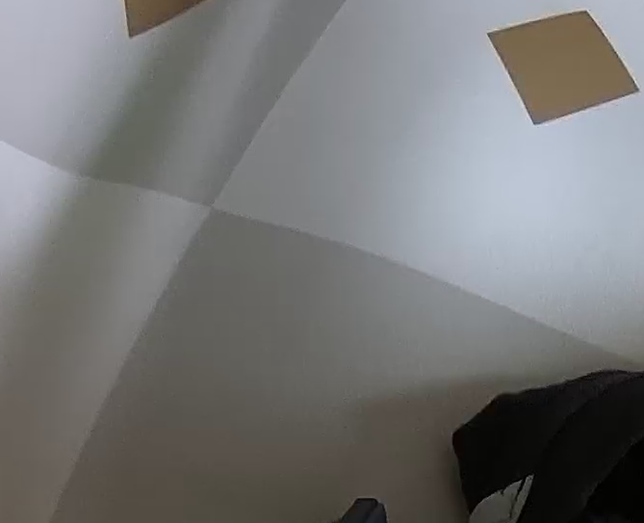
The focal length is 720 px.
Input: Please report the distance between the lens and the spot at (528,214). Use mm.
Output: 205 millimetres
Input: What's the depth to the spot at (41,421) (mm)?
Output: 202 millimetres
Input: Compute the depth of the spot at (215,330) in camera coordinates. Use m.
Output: 0.201 metres
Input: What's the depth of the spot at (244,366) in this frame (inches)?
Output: 7.6 inches
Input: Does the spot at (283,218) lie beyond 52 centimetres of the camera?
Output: no
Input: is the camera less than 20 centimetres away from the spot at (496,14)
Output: no
